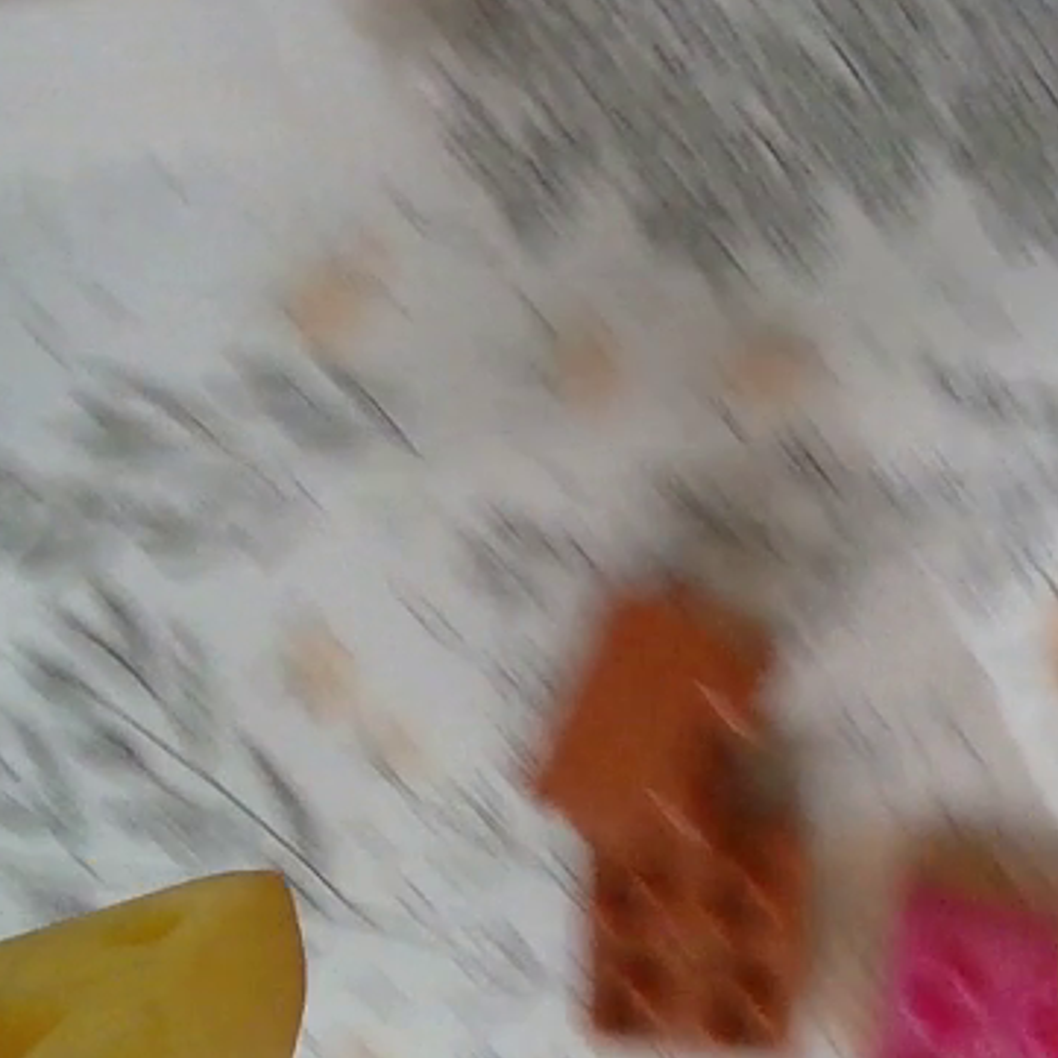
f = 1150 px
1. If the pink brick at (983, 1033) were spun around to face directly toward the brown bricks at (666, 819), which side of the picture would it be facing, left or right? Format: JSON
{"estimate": "left"}
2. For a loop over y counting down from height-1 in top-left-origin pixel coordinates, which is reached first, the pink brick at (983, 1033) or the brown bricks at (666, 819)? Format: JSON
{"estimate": "the pink brick"}
